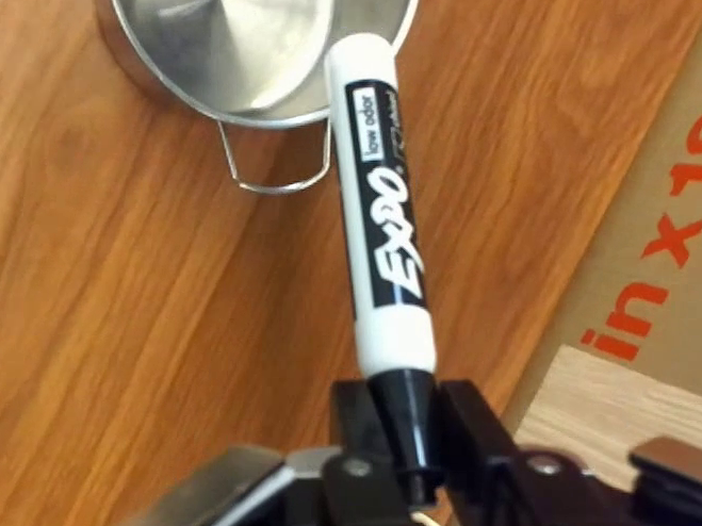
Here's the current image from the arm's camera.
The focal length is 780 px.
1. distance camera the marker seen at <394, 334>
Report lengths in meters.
0.168
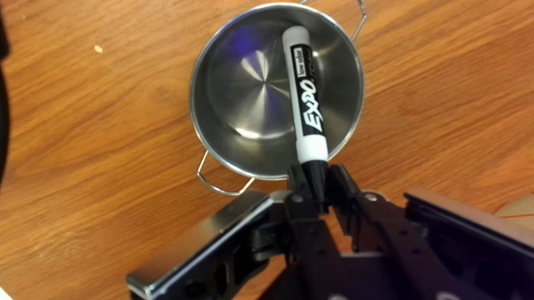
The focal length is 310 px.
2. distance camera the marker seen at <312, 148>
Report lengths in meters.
0.166
